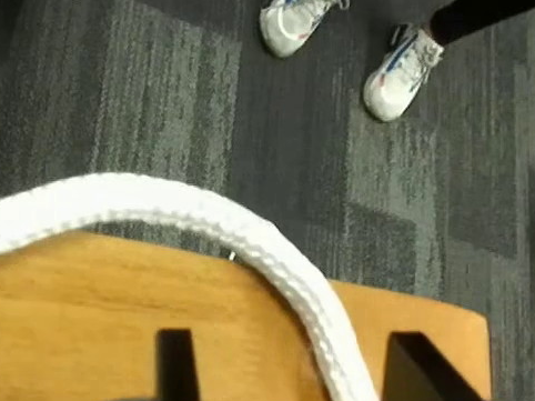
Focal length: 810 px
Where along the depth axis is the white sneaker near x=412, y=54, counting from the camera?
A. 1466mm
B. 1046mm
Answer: A
